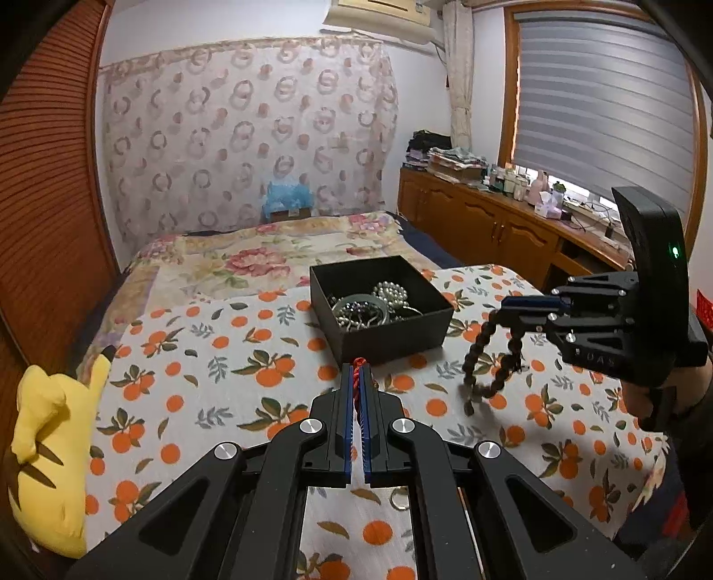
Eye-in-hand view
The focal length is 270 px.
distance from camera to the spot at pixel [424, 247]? It's about 128.2 centimetres away.
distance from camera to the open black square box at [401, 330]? It's about 26.6 centimetres away.
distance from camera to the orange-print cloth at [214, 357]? It's about 27.5 centimetres away.
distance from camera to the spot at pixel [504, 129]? It's about 150.3 centimetres away.
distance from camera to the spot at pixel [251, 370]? It's about 26.6 centimetres away.
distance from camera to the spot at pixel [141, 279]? It's about 84.3 centimetres away.
